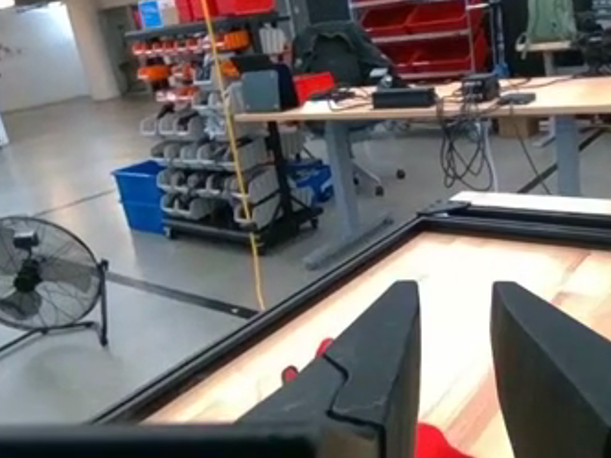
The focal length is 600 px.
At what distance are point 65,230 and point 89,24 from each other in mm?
3649

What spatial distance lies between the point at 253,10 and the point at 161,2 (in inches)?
20.95

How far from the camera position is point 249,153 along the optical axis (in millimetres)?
3317

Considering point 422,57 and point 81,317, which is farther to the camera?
point 422,57

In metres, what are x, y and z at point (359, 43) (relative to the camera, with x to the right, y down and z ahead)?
(0.333, -1.114, 3.534)

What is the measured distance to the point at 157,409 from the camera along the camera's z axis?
0.57 meters

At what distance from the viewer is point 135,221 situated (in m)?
4.02

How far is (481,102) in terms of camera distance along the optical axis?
222.6 cm

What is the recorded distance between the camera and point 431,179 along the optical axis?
12.924 feet

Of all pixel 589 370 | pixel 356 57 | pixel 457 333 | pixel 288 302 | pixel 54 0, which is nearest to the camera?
pixel 589 370

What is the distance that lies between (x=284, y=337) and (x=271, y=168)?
281.8 centimetres

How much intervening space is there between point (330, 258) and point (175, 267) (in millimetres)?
862

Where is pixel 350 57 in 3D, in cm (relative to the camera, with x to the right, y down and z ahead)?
(27.8, -102.3, 353.9)

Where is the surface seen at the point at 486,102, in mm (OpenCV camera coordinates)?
(706, -494, 2225)

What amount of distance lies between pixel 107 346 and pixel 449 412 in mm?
2414

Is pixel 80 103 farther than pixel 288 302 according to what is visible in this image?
Yes

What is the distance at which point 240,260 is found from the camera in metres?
3.32

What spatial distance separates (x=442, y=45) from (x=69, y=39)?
3437mm

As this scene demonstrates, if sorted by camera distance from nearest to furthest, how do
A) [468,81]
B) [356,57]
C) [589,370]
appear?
[589,370] < [468,81] < [356,57]

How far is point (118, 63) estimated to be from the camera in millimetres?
5801

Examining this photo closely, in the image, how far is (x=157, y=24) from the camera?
329.1cm

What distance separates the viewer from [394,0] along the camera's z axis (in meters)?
4.98

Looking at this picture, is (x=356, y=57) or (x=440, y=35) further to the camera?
(x=440, y=35)
